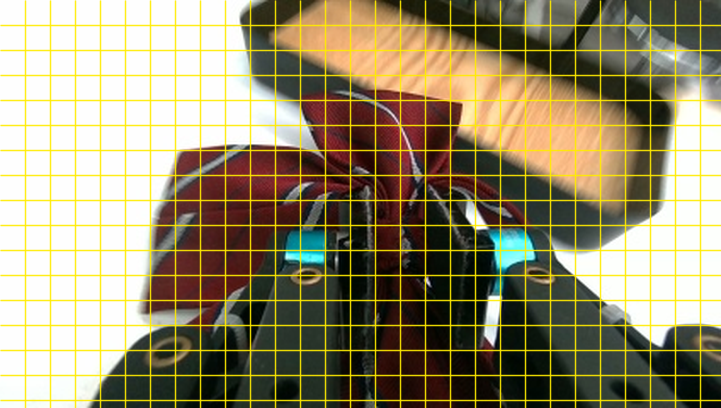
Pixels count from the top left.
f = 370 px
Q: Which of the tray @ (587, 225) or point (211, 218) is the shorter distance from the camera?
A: Point (211, 218).
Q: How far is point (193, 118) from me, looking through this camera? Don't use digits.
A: One hundred seventy-five millimetres.
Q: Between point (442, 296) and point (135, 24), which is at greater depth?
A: Point (135, 24).
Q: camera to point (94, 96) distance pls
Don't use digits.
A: One hundred seventy-six millimetres.
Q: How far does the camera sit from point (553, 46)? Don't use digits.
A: One hundred ninety-eight millimetres.
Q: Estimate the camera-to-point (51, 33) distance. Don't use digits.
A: One hundred ninety-eight millimetres.
